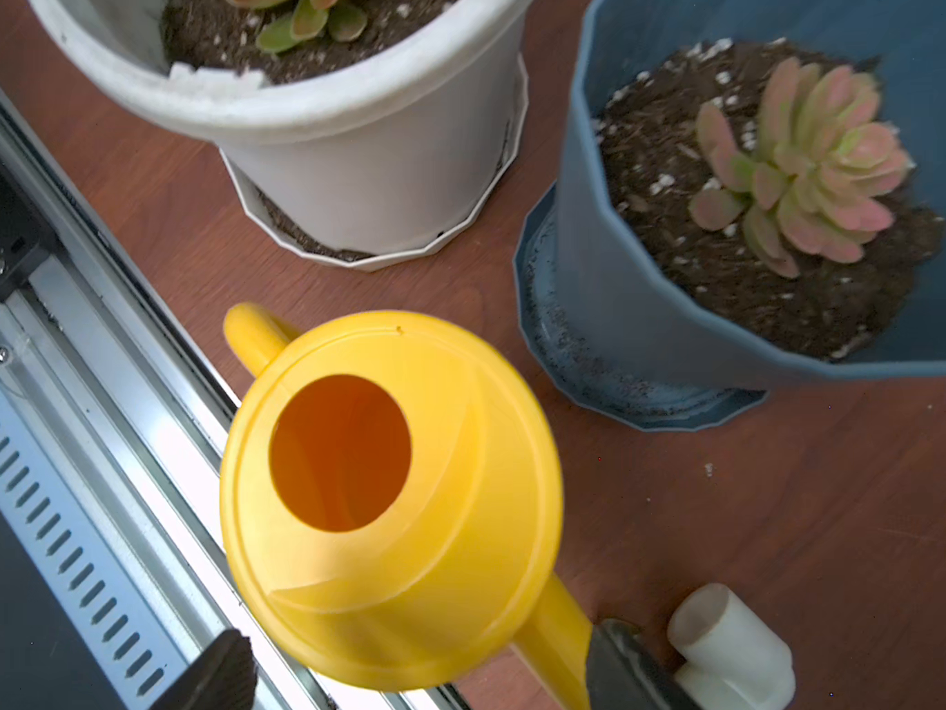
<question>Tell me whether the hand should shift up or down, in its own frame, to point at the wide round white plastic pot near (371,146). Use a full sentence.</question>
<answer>In the gripper's own frame, the vertical direction toward the wide round white plastic pot near (371,146) is up.</answer>
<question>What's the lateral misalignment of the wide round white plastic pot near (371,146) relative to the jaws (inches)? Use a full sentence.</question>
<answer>The lateral offset of the wide round white plastic pot near (371,146) from the gripper fingertips is 0.7 in left.</answer>
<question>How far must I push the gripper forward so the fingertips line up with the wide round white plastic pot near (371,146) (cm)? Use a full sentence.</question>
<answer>Projected onto the approach axis, the distance from the fingertips to the wide round white plastic pot near (371,146) comes to 10.0 cm.</answer>
